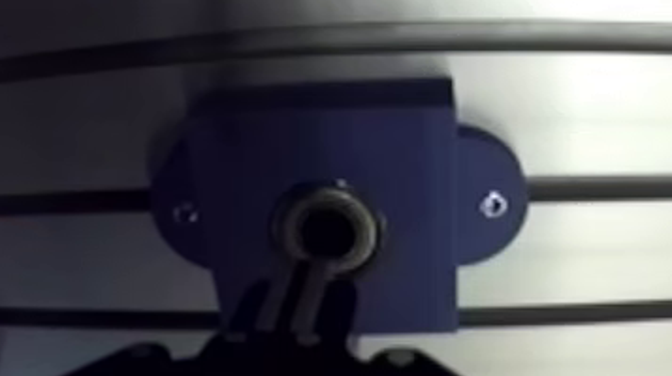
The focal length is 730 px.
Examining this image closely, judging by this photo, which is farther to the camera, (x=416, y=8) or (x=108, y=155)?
(x=108, y=155)

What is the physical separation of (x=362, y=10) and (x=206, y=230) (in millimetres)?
78

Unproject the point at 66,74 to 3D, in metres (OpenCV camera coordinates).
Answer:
(-0.088, -0.037, 0.222)

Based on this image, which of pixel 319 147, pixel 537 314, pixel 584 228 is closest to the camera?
pixel 319 147

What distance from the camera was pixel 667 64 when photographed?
7.81 inches

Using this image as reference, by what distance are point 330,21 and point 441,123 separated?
45mm

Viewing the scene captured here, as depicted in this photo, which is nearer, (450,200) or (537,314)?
(450,200)

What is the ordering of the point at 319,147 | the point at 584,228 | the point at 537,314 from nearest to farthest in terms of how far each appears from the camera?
the point at 319,147 → the point at 584,228 → the point at 537,314

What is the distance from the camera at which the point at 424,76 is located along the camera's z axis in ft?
0.687

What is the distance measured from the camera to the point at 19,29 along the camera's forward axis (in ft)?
0.704

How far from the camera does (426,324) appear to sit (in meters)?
0.218

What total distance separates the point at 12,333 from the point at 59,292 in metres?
0.038

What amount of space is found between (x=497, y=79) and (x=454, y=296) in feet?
0.216

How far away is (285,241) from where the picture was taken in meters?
0.208

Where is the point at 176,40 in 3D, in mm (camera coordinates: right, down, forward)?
(-50, -45, 217)

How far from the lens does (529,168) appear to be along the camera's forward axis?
21.9 centimetres

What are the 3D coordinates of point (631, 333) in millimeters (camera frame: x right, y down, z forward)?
(107, 53, 243)

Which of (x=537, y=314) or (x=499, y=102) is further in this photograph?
(x=537, y=314)

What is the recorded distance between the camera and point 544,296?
23.9cm

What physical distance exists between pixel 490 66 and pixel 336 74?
0.149ft

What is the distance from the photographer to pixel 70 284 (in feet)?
0.849

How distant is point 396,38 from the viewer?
0.209 m

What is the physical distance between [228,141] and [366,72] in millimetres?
45
